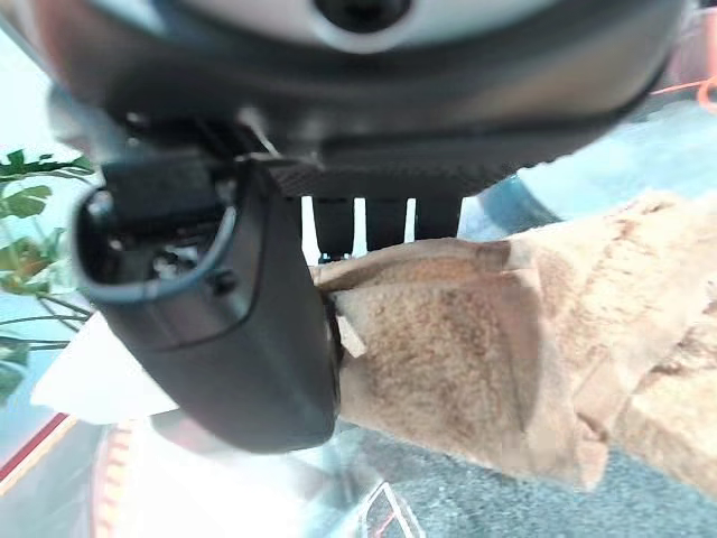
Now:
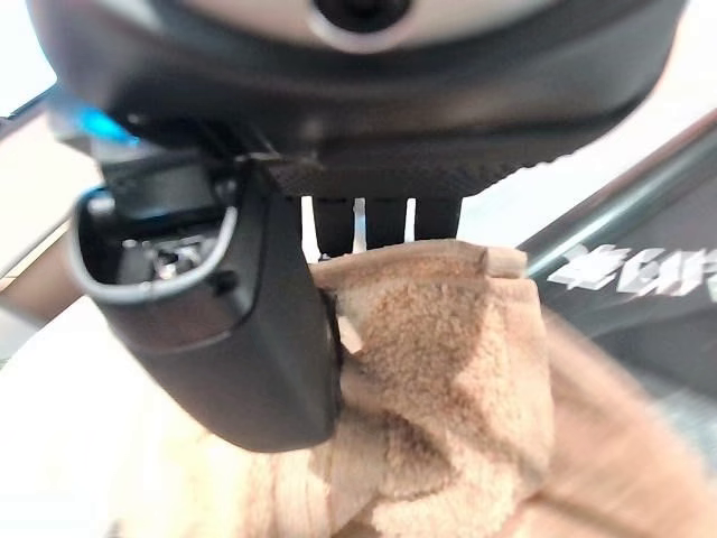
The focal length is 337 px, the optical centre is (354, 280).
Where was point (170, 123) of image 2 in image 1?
on the gripper
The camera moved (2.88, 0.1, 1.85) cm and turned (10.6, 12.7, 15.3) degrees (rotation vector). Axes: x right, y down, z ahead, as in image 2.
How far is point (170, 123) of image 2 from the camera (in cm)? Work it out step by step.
Same point in image 1: it moves with the camera, so can't triangulate
Depth: about 5.5 cm
